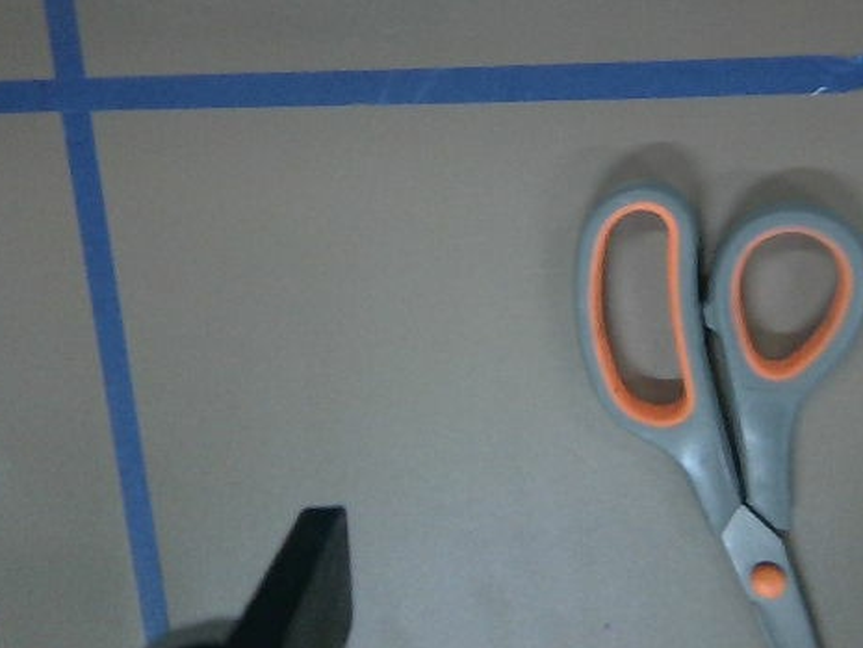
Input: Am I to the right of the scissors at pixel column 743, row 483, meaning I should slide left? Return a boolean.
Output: false
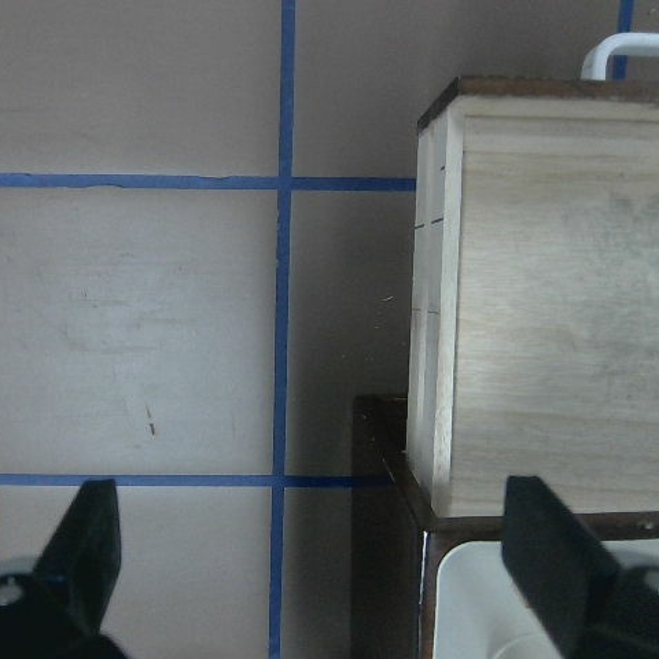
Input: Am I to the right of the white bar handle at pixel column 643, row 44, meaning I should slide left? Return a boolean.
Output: false
